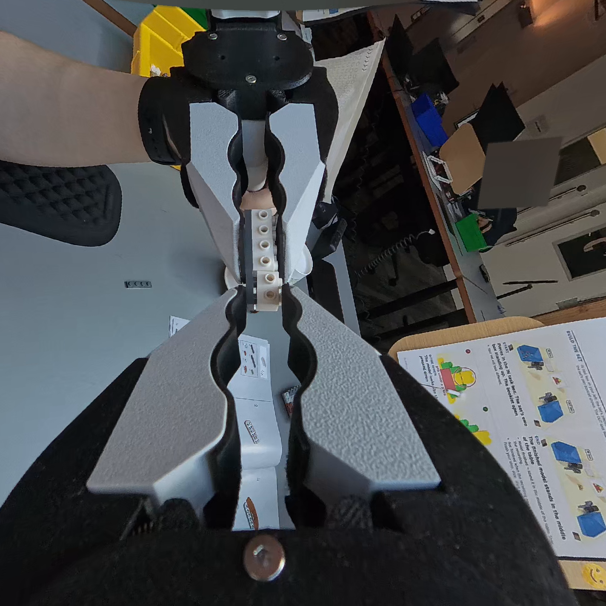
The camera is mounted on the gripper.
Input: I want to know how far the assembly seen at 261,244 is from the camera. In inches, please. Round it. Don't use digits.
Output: Six inches
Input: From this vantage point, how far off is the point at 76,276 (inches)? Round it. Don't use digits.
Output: Fourteen inches
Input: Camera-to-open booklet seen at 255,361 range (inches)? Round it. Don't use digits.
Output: Twenty inches
